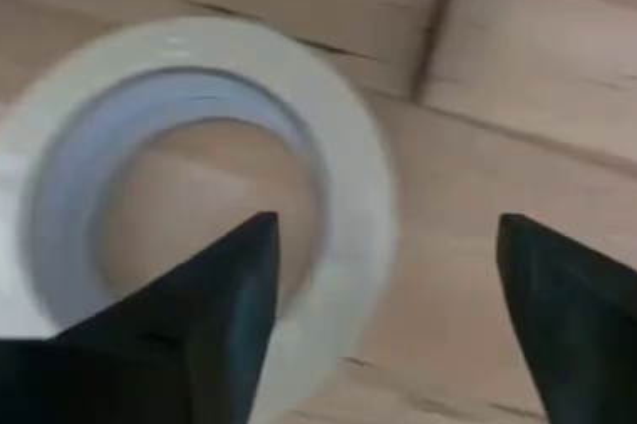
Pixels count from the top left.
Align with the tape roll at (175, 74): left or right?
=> left
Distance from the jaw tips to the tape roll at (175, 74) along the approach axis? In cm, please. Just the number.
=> 5.8
